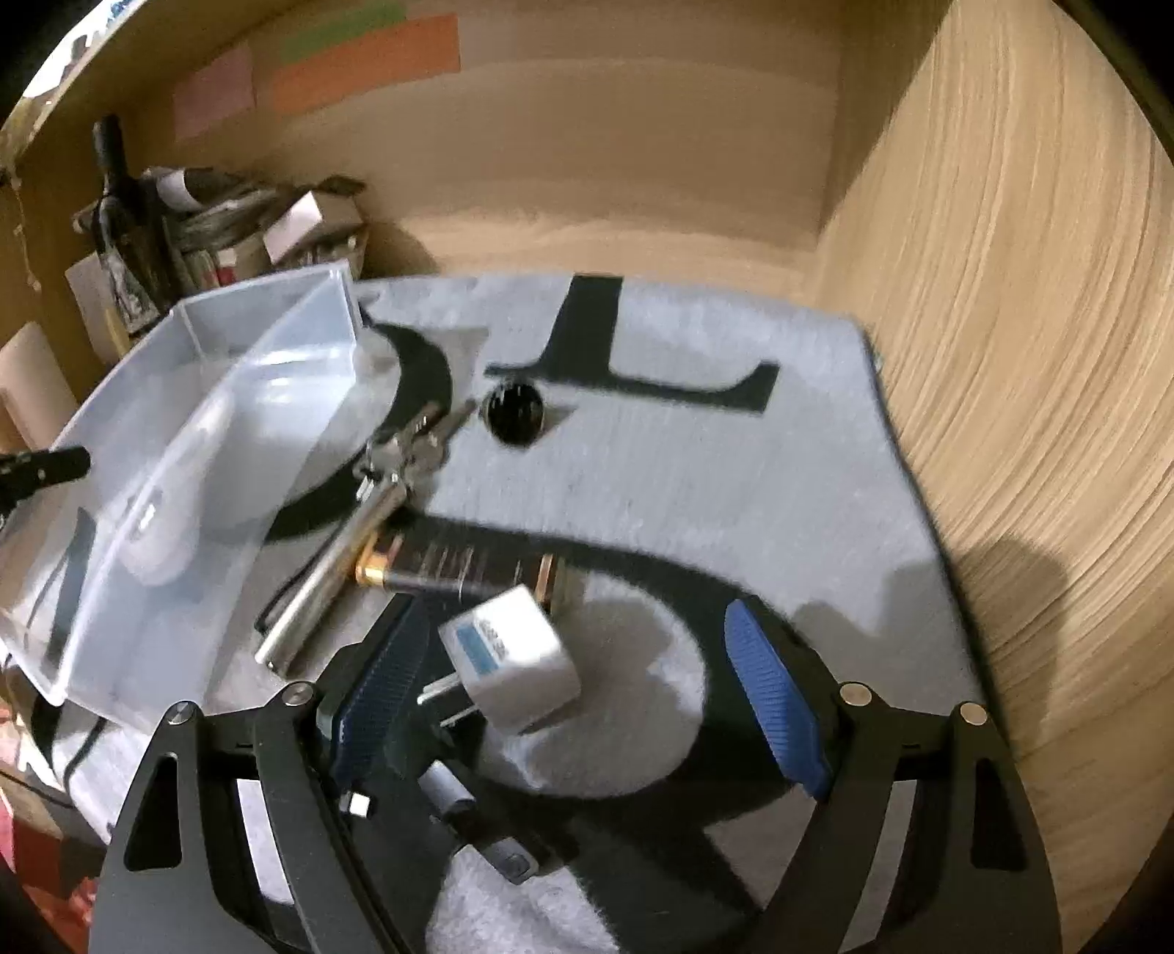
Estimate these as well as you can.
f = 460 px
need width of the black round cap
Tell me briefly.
About 31 millimeters across.
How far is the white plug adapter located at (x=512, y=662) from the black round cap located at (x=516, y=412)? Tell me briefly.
They're about 134 millimeters apart.
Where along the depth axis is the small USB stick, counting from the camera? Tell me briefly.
Roughly 103 millimeters from the viewpoint.
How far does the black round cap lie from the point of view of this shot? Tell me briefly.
Estimated at 216 millimeters.
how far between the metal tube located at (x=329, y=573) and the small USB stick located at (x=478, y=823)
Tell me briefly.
I get 108 millimeters.
